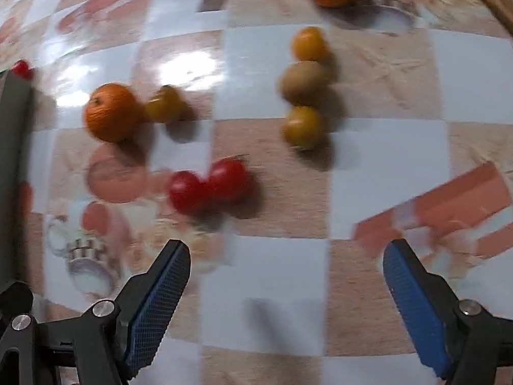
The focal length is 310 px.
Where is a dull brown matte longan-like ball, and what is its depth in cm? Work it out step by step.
Location: (305, 82)
Edge pixels: (286, 100), (319, 64)
Size in pixels = √((319 - 286)² + (100 - 64)²) = 49 px
Real size ≈ 2.5 cm
Distance = focal length · real size / size in pixels = 310 · 2.5 / 49 = 15.8 cm
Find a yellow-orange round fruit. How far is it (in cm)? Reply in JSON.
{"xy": [310, 44], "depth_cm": 15.8}
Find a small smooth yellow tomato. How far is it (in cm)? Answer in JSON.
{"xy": [165, 104], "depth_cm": 16.0}
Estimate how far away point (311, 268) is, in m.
0.150
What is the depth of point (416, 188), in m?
0.153
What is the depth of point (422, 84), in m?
0.164
